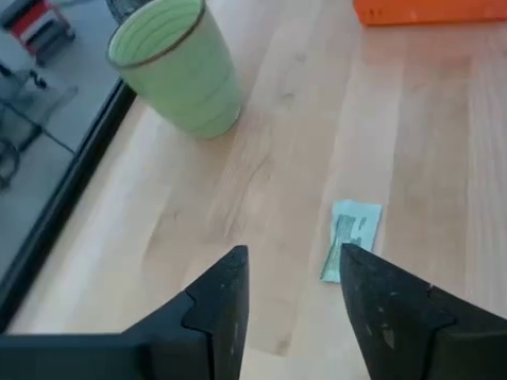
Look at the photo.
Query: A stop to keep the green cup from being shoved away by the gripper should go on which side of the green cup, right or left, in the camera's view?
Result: left
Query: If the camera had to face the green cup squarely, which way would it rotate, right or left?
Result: left
